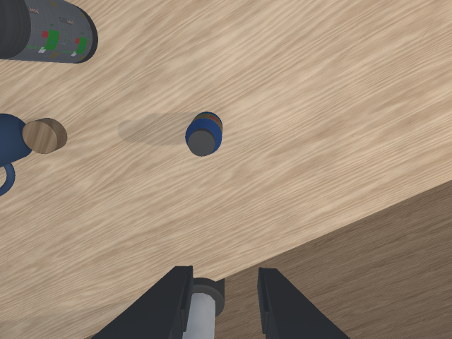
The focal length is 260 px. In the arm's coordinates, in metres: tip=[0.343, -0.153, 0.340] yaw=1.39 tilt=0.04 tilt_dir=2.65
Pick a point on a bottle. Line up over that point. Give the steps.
Bottle: pixel (204, 134)
Going straight down, the gripper lands at: (226, 140)
Error right in the image ~ -0.025 m
Error up in the image ~ 0.030 m
Image right, in the arm's axes = (cos(yaw), sin(yaw)) = (cos(1.39), sin(1.39)) = (0.180, 0.984)
Image up, in the arm's axes = (-sin(yaw), cos(yaw)) = (-0.984, 0.180)
Move = error right * image right + error up * image up = -0.025 * (0.180, 0.984) + 0.030 * (-0.984, 0.180) = (-0.034, -0.019) m
Goal = tip + move = (0.343, -0.153) + (-0.034, -0.019) = (0.309, -0.172) m
Distance to move = sqrt((-0.034)**2 + (-0.019)**2) = 0.039 m
Lined up before the move (within 0.02 m)? 0.039 >= 0.02, so no
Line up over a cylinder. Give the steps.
Cylinder: pixel (44, 135)
Going straight down, the gripper lands at: (226, 140)
Error right in the image ~ -0.249 m
Error up in the image ~ 0.009 m
Image right, in the arm's axes = (cos(yaw), sin(yaw)) = (cos(1.39), sin(1.39)) = (0.180, 0.984)
Image up, in the arm's axes = (-sin(yaw), cos(yaw)) = (-0.984, 0.180)
Move = error right * image right + error up * image up = -0.249 * (0.180, 0.984) + 0.009 * (-0.984, 0.180) = (-0.054, -0.243) m
Goal = tip + move = (0.343, -0.153) + (-0.054, -0.243) = (0.289, -0.396) m
Distance to move = sqrt((-0.054)**2 + (-0.243)**2) = 0.249 m
Lined up before the move (within 0.02 m)? 0.249 >= 0.02, so no
